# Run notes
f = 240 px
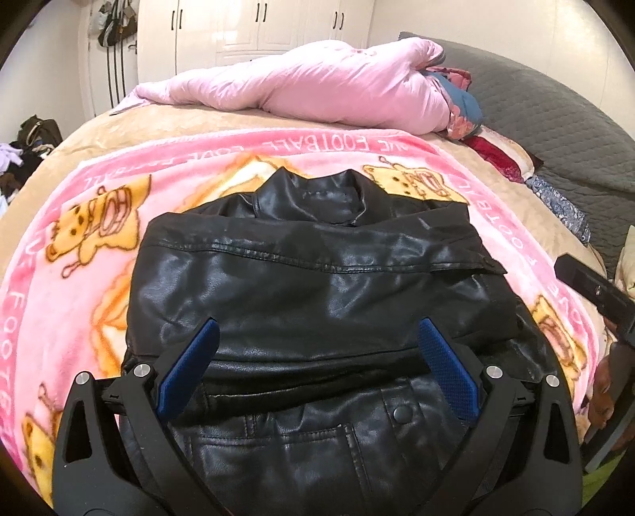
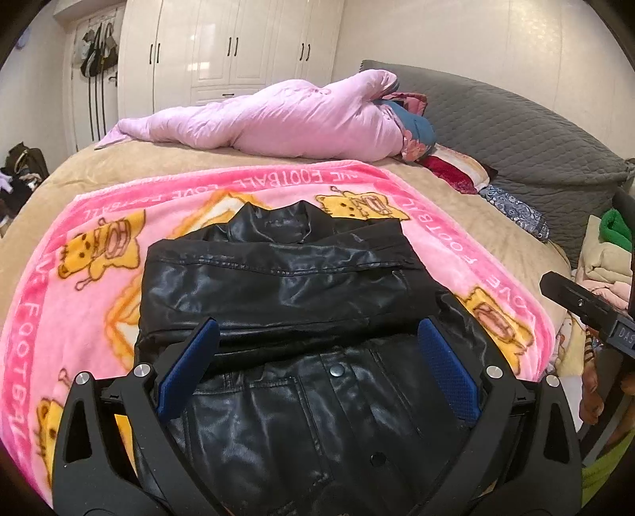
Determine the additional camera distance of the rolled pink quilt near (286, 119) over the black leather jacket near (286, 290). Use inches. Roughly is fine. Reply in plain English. by 16 inches
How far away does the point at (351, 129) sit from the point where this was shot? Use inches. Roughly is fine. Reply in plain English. Approximately 31 inches.
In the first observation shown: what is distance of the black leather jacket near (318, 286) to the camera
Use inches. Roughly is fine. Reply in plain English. 8 inches, roughly.
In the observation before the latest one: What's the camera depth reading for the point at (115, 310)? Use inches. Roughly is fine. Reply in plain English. 8 inches or so.
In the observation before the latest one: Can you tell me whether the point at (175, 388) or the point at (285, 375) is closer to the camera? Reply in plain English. The point at (175, 388), by the look of it.
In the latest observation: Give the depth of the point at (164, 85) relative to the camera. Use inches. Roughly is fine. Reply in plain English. Roughly 62 inches from the viewpoint.
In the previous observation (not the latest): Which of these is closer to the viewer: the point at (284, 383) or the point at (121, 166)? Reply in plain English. That's the point at (284, 383).
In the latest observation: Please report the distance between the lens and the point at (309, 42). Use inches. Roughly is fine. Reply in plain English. Depth: 76 inches.
